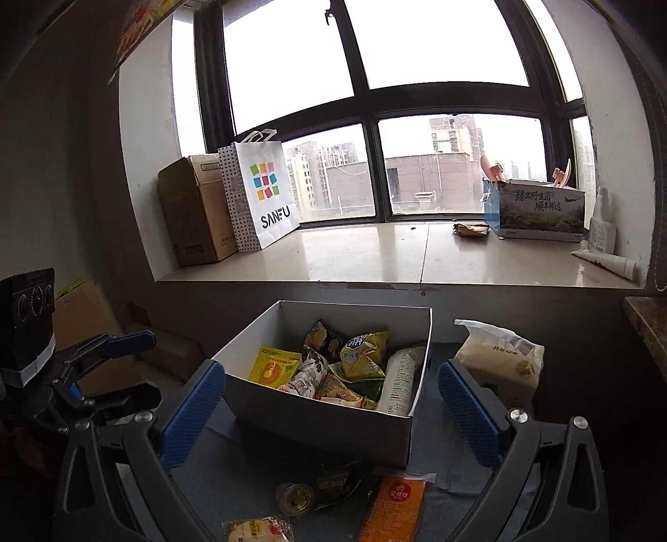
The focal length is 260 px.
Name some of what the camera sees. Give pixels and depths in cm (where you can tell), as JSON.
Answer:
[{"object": "beige tissue pack", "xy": [500, 363], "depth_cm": 28.0}, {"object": "pale yellow packet", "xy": [254, 530]}, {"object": "small round tin", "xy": [294, 498], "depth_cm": 21.9}, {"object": "orange packet", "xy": [395, 505]}, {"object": "white open box", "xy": [317, 421], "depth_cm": 26.6}, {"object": "dark packet", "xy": [334, 484], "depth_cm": 22.8}]

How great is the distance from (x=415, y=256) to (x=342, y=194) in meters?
0.574

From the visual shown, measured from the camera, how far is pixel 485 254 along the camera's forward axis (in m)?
0.506

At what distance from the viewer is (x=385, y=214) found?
0.953 m

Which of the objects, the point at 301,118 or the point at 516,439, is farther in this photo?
the point at 301,118

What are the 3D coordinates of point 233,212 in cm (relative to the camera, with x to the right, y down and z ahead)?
(-34.4, -27.2, 85.0)

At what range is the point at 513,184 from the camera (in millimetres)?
509

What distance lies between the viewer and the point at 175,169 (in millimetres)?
708

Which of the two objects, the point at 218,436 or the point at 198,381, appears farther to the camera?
the point at 218,436

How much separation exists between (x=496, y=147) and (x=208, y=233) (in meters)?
1.084

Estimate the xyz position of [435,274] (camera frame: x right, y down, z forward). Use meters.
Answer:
(0.203, -0.028, 0.462)

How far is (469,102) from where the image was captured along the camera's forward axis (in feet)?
2.027

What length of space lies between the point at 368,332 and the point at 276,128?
0.983 m

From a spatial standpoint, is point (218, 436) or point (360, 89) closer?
point (218, 436)

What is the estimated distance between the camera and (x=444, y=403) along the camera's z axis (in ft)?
1.100

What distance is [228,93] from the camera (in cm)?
94.1

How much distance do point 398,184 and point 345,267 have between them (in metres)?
0.540

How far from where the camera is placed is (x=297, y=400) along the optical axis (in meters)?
0.261
